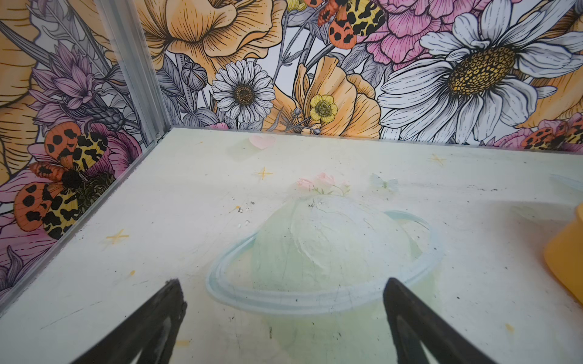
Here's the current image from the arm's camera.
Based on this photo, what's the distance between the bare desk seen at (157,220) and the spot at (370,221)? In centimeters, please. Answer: Approx. 27.9cm
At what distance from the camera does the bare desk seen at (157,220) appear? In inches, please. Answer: Approx. 10.4in
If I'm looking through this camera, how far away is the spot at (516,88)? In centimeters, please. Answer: Approx. 39.7cm
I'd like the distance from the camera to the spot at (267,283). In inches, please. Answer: Approx. 8.3in
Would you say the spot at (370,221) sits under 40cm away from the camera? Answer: Yep
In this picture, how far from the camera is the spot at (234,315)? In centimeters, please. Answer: Approx. 18.7cm
